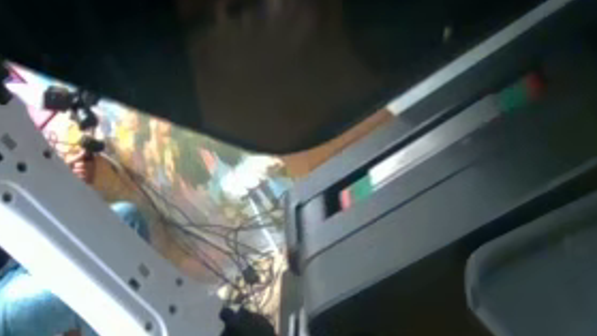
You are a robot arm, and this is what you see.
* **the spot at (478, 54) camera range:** 93 mm
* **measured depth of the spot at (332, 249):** 90 mm
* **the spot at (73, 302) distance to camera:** 401 mm
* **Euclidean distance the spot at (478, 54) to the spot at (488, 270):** 32 mm
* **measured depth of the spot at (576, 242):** 69 mm
